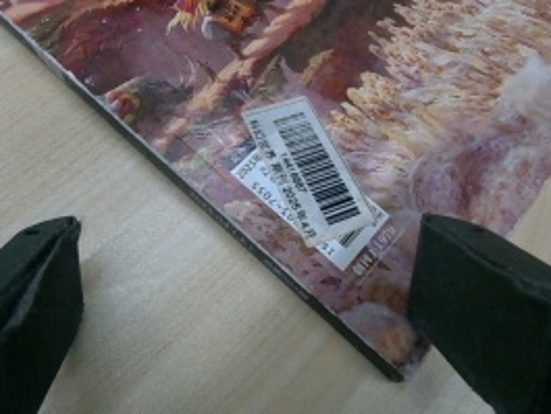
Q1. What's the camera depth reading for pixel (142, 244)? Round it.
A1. 11 cm

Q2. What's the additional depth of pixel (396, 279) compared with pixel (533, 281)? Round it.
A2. 4 cm

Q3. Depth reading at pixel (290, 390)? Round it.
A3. 10 cm

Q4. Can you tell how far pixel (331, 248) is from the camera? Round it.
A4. 11 cm

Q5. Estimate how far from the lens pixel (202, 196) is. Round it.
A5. 11 cm

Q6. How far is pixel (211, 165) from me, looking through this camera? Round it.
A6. 11 cm

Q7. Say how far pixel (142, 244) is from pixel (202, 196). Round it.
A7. 2 cm

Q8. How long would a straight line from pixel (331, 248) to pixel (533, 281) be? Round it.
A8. 5 cm

